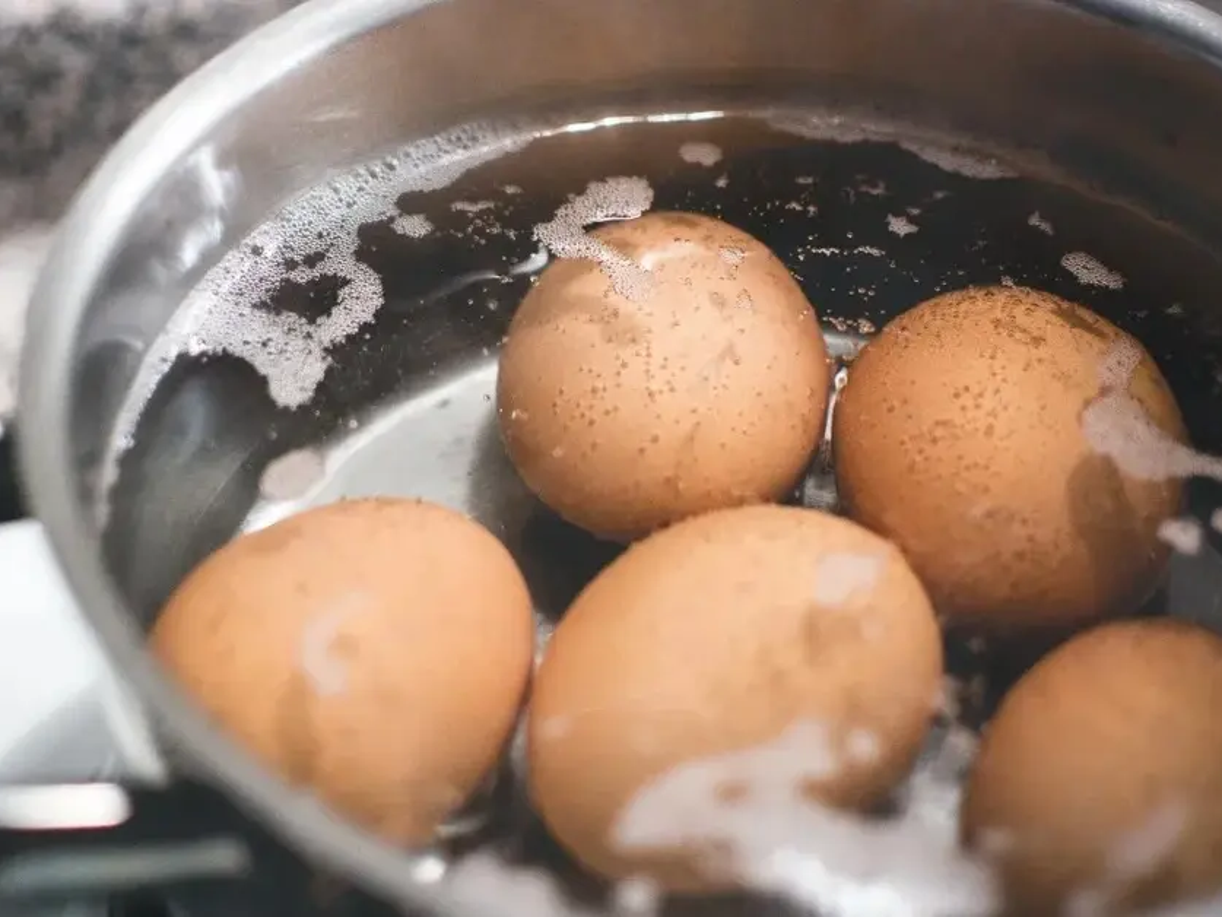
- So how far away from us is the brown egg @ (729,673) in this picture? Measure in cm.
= 24.8
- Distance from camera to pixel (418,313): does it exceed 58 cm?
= No.
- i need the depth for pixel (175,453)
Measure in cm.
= 31.0
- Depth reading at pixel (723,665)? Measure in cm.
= 24.9
